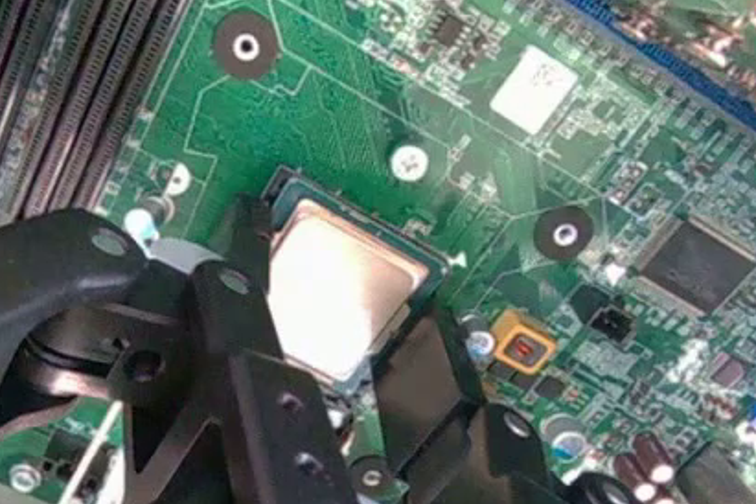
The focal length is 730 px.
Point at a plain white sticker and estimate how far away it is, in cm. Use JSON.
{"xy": [538, 85], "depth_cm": 13.7}
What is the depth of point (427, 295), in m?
0.155
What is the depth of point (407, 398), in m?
0.145
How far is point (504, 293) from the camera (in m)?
0.159
